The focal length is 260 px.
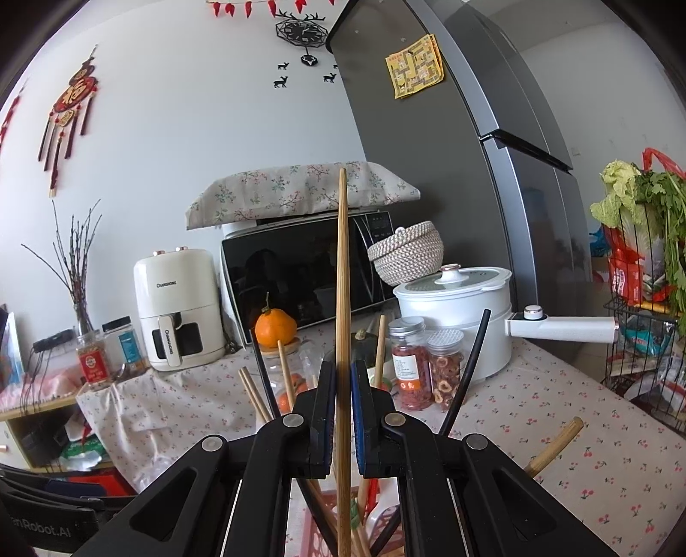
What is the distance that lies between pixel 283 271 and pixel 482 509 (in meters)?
0.583

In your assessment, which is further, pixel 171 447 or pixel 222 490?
pixel 171 447

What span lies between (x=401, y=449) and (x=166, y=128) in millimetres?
1162

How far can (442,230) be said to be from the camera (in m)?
0.755

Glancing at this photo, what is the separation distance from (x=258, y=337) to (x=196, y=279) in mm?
258

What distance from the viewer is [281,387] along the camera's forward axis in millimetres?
470

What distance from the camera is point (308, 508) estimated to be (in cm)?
14.5

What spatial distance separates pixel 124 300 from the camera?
25.80 inches

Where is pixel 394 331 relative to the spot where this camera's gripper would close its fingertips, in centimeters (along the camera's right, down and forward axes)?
(7.1, 0.7, 25.6)

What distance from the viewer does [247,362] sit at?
1.950 ft

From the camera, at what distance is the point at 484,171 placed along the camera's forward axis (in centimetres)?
55.3

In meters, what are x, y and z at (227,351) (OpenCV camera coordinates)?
(-0.303, 0.128, 0.623)

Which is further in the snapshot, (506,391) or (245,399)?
(245,399)

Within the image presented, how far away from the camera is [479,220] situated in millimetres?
623

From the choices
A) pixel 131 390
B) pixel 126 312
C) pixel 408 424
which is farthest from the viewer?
pixel 126 312

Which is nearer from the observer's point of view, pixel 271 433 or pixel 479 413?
pixel 271 433

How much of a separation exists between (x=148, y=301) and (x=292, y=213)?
1.345 ft

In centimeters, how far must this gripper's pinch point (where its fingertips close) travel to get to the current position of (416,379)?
28.6

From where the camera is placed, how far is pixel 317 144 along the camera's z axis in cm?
91.4

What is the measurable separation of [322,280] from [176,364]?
1.301 feet

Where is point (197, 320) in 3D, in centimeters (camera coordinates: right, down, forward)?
(-35.3, 4.5, 56.2)

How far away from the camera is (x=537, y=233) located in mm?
523

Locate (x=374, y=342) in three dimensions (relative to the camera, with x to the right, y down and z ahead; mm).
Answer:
(54, 74, 479)

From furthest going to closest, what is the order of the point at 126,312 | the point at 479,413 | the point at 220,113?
the point at 220,113
the point at 126,312
the point at 479,413

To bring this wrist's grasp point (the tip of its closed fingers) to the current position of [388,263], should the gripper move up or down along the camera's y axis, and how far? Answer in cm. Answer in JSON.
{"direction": "up", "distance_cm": 11.6}

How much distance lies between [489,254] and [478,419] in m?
0.466

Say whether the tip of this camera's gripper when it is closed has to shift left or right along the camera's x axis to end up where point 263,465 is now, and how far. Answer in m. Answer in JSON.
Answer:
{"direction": "left", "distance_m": 0.022}
